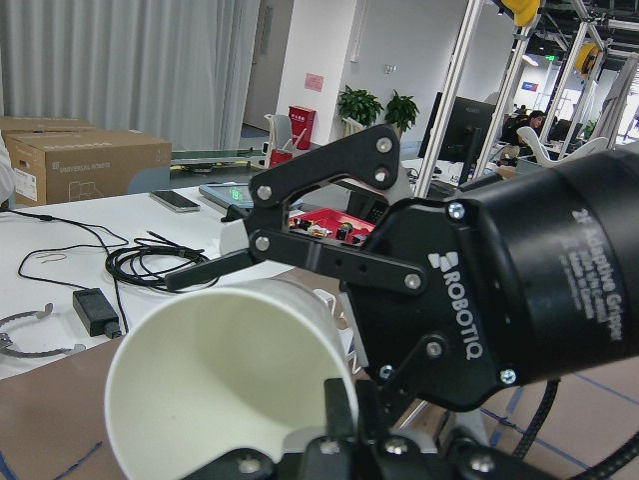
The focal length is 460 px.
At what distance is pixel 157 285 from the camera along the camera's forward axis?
926 millimetres

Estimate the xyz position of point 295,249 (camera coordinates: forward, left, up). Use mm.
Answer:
(173, 10, -3)

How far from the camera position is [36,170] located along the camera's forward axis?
8.375 ft

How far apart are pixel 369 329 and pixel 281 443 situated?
71mm

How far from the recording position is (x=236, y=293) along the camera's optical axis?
16.7 cm

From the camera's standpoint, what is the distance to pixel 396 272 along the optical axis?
0.166 meters

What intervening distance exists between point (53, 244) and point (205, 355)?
3.177 feet

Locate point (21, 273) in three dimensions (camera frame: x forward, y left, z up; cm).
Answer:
(87.8, 57.1, -6.0)

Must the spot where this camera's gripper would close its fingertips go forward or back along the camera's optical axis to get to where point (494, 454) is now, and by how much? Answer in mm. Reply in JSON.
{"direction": "back", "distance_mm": 54}

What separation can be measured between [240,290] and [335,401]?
5.3cm

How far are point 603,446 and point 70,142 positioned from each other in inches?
116.45

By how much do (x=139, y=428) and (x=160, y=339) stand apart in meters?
0.032

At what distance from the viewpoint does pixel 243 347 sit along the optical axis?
20.9cm

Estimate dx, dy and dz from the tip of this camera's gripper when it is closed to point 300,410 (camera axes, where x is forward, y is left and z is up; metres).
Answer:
(0.047, 0.022, -0.018)

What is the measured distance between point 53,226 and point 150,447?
109.1cm

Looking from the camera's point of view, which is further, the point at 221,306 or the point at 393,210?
the point at 221,306

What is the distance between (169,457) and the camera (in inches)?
6.75

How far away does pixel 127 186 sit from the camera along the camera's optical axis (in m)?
3.029

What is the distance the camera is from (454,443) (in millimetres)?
146

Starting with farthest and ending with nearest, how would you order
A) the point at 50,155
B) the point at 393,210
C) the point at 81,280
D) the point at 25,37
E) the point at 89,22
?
the point at 89,22
the point at 25,37
the point at 50,155
the point at 81,280
the point at 393,210

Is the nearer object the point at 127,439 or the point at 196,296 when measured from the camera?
the point at 127,439

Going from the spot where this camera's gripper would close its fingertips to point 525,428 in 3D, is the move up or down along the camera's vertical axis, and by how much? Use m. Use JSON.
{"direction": "down", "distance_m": 0.204}

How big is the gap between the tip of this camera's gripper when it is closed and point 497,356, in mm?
53

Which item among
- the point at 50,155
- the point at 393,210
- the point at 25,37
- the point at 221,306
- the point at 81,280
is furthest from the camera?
the point at 25,37

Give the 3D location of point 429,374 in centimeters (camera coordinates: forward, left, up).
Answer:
(16.6, -3.9, -4.8)

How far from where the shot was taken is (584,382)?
0.788m

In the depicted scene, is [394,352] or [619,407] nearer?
[394,352]
